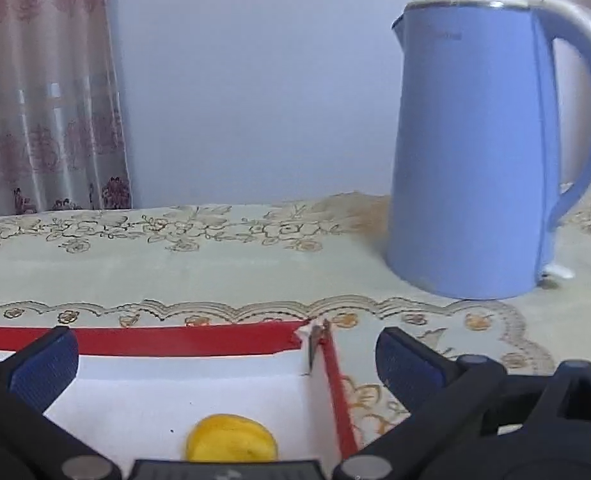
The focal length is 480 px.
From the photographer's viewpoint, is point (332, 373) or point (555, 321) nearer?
point (332, 373)

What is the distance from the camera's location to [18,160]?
1.02m

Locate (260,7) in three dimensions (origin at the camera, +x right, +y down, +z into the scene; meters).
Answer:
(-0.068, -0.528, 0.994)

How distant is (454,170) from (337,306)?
0.13 metres

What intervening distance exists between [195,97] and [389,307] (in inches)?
37.21

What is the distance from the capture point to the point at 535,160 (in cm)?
32.3

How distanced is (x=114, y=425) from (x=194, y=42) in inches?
41.30

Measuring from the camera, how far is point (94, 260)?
42.9 cm

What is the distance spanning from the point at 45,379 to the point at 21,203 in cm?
115.5

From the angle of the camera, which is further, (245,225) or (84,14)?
(84,14)

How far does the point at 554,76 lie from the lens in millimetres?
308

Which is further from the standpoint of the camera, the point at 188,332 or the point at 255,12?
the point at 255,12

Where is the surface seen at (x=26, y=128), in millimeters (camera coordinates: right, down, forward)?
(-664, -277, 1030)

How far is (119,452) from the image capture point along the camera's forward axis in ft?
0.69

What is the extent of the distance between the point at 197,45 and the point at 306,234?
0.80m

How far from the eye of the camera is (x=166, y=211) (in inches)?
22.13

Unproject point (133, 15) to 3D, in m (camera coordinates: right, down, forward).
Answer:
(-0.414, -0.595, 1.110)

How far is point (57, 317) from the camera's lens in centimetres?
33.2

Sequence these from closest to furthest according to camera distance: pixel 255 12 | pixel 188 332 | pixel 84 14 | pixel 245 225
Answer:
1. pixel 188 332
2. pixel 245 225
3. pixel 255 12
4. pixel 84 14

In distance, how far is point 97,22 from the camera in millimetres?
1125

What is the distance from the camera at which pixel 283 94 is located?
41.61 inches

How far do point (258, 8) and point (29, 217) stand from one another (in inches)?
28.62

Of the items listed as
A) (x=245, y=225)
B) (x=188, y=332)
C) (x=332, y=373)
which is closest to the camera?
(x=332, y=373)
